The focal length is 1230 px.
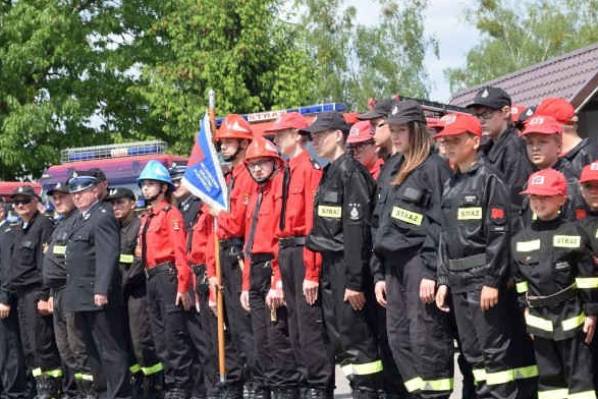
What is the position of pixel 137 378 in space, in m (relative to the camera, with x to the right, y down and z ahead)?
(-1.73, 1.92, 13.06)

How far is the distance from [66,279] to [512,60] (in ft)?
164

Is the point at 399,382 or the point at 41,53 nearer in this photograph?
the point at 399,382

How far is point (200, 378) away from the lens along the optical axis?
40.8ft

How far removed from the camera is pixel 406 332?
28.7ft

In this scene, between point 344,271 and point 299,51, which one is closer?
point 344,271

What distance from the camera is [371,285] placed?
929 cm

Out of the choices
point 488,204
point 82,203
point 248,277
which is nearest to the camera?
point 488,204

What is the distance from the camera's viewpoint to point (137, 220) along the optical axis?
12511 mm

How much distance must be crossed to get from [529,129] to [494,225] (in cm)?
94

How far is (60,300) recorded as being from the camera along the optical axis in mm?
12340

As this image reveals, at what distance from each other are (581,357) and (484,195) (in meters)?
1.22

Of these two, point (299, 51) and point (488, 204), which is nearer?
point (488, 204)

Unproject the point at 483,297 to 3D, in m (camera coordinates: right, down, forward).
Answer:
(1.19, 0.64, 7.99)

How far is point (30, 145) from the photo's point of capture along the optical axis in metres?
32.2

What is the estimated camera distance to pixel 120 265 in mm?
12228

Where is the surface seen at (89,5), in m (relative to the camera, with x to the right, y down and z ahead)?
(-5.76, -5.33, 33.63)

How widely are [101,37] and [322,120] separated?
25.0 m

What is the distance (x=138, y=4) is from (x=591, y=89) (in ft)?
69.0

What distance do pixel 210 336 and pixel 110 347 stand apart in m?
1.11

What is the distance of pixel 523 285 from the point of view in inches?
315

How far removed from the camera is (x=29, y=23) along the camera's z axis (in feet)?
104

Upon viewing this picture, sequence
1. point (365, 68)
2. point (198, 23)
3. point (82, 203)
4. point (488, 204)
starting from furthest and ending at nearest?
point (365, 68)
point (198, 23)
point (82, 203)
point (488, 204)
